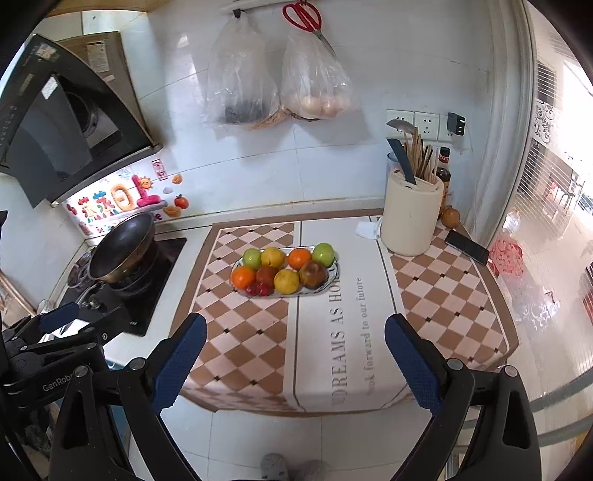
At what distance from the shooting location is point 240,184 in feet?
2.331

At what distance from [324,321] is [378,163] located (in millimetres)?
492

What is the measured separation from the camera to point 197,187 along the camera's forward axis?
715mm

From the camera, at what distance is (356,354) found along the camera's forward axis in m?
0.422

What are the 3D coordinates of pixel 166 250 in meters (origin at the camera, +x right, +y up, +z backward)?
(-0.472, 0.003, -0.751)

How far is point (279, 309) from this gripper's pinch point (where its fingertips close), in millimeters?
413

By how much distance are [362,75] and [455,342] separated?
68.5 centimetres

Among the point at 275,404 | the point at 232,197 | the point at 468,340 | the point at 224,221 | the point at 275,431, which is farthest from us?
the point at 275,431

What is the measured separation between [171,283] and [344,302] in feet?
1.687

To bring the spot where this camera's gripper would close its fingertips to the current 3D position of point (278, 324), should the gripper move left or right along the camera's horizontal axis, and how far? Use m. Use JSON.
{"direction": "left", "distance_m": 0.038}

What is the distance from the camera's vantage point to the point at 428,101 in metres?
0.465

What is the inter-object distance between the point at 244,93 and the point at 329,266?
1.533 ft

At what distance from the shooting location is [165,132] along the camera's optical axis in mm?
563

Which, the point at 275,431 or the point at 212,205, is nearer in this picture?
the point at 212,205

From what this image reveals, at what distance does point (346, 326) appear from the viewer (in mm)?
470

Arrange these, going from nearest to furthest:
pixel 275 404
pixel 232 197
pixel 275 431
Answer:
pixel 275 404 < pixel 232 197 < pixel 275 431

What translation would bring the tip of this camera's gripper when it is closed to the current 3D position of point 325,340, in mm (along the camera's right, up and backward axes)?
(63, -153, -325)

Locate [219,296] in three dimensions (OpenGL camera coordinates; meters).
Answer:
(-0.200, -0.120, -0.580)

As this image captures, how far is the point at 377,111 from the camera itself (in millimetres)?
518

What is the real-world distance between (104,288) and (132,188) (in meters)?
0.406

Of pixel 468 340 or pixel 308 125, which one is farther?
pixel 308 125

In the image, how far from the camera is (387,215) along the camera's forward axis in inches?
22.32

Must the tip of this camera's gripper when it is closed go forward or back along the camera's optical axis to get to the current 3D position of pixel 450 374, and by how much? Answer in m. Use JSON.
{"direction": "back", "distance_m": 0.067}

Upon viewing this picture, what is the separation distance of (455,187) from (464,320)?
0.495 meters

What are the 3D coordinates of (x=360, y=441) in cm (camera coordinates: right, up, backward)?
(32.0, -92.9, -79.3)

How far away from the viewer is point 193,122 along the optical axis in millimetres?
550
